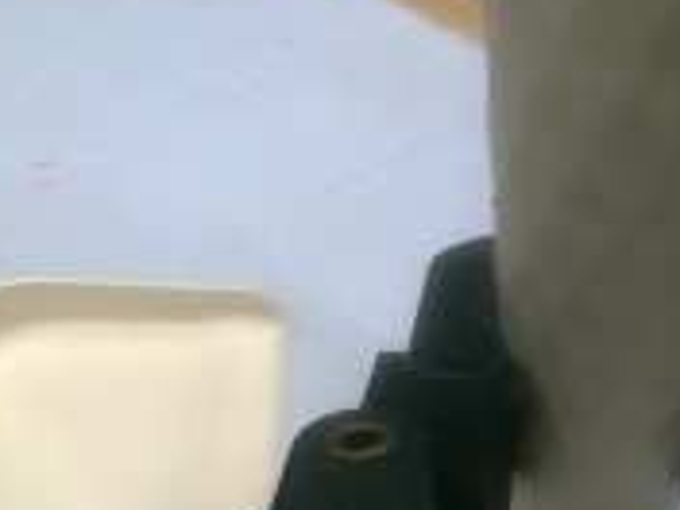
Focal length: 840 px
Input: Give me the range from the camera to the spot at (376, 71). A rough figure will do. Answer in a sentence.
Output: The camera sees the spot at (376, 71) at a depth of 44 centimeters.
Input: For my depth test, please say which of the spot at (1, 280) and the spot at (253, 210) is the farther object. Answer in a sentence.
Output: Of the two, the spot at (1, 280) and the spot at (253, 210), the farther is the spot at (253, 210).
Input: is the spot at (272, 477) nearer to camera compared to the spot at (75, 48)
(Y/N)
Output: Y.
Input: Can you tell how far the spot at (71, 117) is from the camera? A rough figure will do. Answer in a sentence.
Output: The distance from the camera to the spot at (71, 117) is 39 centimeters.
